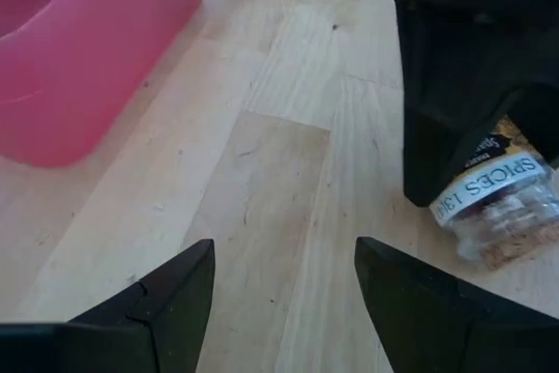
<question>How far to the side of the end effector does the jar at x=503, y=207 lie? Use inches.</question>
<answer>3.0 inches to the right.</answer>
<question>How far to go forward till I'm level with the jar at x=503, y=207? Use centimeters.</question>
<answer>Around 0.8 centimeters.</answer>
